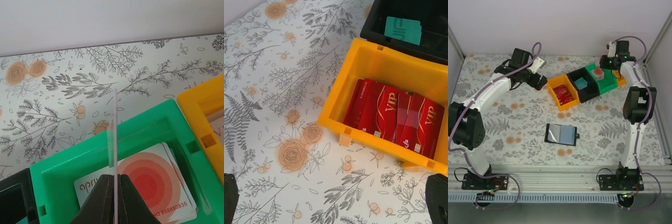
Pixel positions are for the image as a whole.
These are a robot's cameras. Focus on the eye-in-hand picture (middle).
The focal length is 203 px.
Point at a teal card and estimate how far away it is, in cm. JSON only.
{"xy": [402, 30], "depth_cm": 32.2}
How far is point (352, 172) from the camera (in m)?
0.275
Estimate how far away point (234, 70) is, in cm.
33.4
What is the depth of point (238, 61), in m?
0.339
